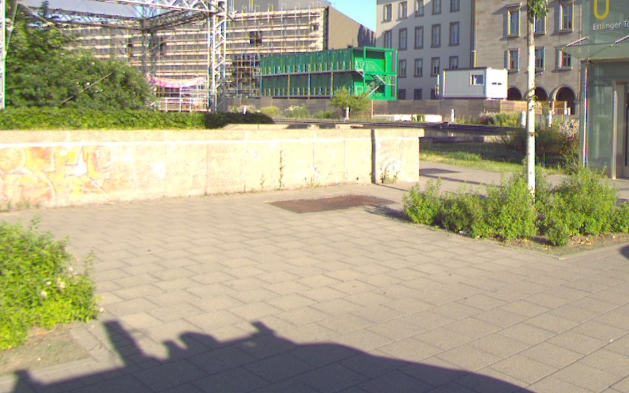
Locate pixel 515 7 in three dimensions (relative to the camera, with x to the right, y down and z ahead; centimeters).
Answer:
(2241, -2027, 6963)

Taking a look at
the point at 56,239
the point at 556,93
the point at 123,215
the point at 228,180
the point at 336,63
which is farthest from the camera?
the point at 336,63

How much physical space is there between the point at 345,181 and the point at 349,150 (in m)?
0.50

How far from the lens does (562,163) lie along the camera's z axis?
626 inches

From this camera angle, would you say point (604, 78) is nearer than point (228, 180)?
No

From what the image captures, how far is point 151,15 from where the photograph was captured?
792 inches

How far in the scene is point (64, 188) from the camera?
8.82m

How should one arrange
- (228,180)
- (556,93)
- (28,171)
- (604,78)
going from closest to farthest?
(28,171) < (228,180) < (604,78) < (556,93)

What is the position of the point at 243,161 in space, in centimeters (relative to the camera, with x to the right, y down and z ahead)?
(-103, -52, 1012)

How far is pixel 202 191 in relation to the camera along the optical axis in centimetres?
981

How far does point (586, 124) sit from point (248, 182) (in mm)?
8353

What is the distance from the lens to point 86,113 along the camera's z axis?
46.7 feet

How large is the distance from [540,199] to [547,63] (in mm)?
64875

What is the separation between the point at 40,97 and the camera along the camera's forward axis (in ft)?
50.5

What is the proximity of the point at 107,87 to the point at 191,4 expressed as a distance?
2720 mm

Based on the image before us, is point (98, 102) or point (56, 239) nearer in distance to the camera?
point (56, 239)

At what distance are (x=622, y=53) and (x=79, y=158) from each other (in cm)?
1083

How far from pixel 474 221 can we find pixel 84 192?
16.4 feet

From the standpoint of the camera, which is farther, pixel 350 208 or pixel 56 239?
pixel 350 208

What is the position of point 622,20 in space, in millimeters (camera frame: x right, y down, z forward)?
(6747, -3699, 13320)

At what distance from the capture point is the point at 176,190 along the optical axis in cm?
959

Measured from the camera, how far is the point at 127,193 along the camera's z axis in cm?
924

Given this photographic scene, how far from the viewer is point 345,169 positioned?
11.2 metres
